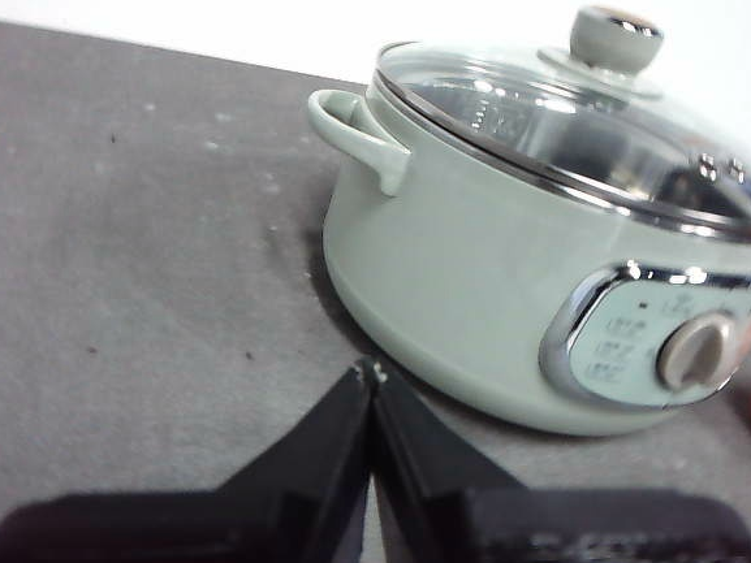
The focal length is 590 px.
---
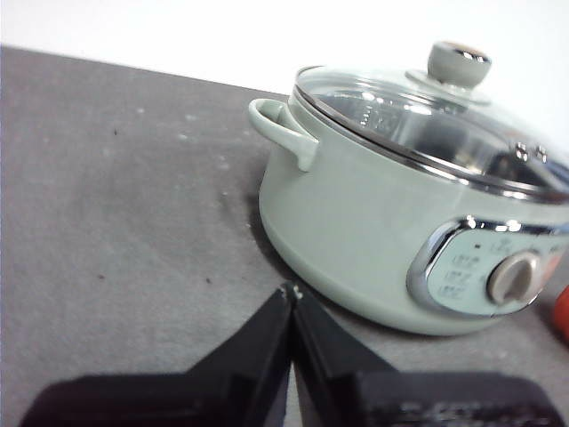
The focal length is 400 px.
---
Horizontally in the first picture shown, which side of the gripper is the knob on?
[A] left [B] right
B
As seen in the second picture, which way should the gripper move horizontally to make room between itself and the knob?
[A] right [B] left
B
